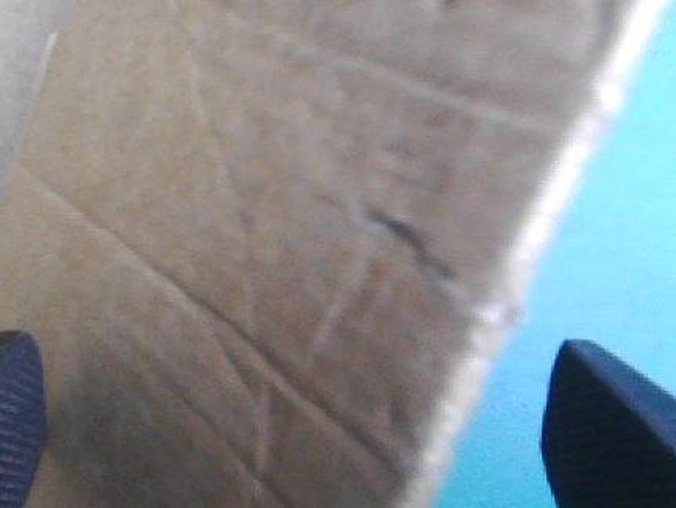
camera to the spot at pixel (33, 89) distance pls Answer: Approximately 159 mm.
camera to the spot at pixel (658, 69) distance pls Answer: Approximately 170 mm.
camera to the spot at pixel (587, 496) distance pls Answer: Approximately 113 mm.
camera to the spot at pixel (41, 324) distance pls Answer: Approximately 136 mm.
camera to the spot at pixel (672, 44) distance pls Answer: Approximately 169 mm.
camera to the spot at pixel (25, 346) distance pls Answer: Approximately 113 mm.
